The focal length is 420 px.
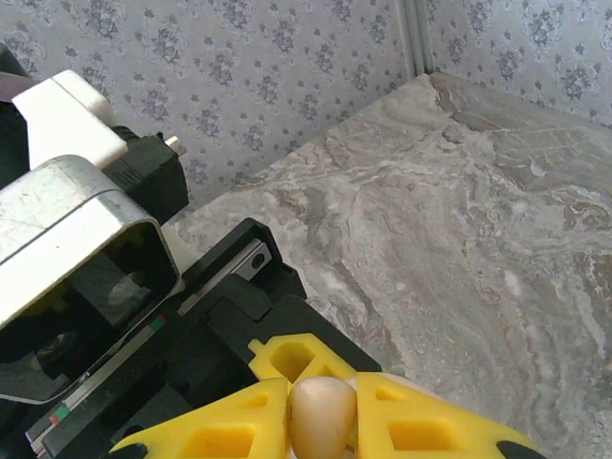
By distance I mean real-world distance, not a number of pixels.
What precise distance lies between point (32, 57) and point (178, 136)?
0.699 ft

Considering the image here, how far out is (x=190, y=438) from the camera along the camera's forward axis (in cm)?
6.9

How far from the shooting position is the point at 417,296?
44.4 cm

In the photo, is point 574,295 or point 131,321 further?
point 574,295

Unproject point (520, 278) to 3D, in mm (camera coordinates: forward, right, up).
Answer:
(418, 218, -50)

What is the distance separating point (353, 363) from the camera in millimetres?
120

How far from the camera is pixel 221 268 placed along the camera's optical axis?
0.15 metres

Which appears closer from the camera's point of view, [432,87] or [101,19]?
[101,19]

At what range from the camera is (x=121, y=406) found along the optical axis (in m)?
0.12

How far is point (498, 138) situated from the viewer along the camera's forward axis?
1.909 ft

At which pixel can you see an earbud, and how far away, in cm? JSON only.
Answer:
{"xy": [321, 405], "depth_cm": 8.1}

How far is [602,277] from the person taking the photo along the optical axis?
38.9cm

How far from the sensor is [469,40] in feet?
2.27

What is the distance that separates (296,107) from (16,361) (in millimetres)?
722

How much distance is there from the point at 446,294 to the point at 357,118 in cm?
41.2

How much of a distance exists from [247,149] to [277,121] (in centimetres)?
7.3

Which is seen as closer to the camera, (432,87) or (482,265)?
(482,265)

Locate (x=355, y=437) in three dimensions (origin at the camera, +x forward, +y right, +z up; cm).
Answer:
(8.6, 1.0, -4.3)
